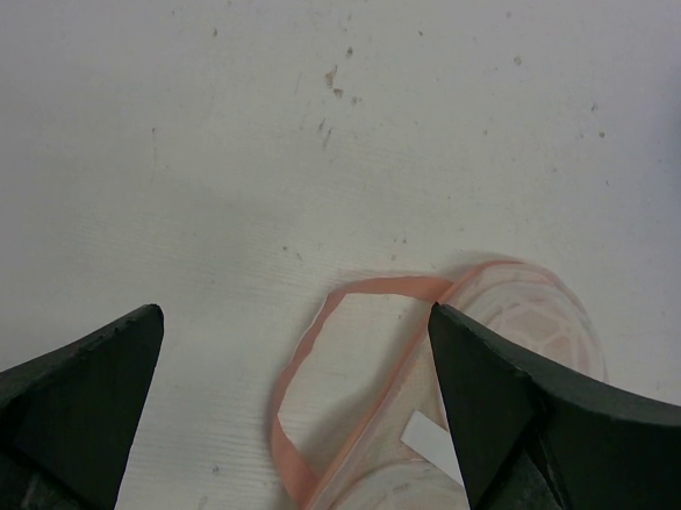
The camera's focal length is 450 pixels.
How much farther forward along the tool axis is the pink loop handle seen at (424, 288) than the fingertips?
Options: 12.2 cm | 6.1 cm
12.2 cm
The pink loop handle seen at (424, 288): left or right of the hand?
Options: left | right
right
